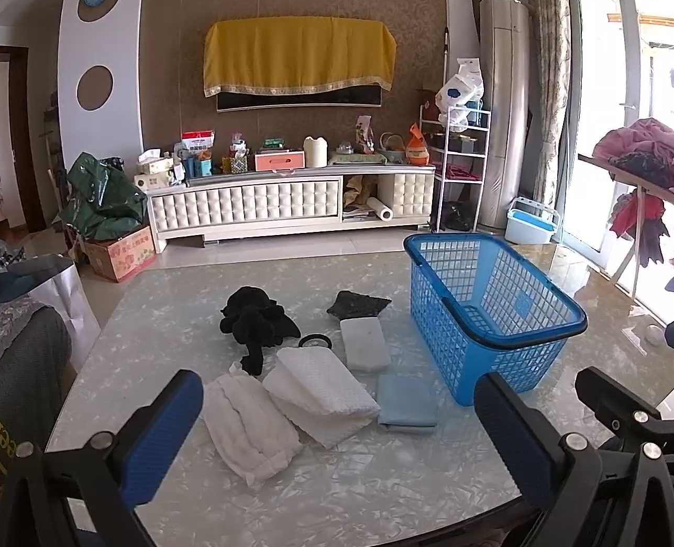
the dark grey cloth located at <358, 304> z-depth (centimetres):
52.6
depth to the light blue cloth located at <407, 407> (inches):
13.6
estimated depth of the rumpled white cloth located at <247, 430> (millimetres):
311
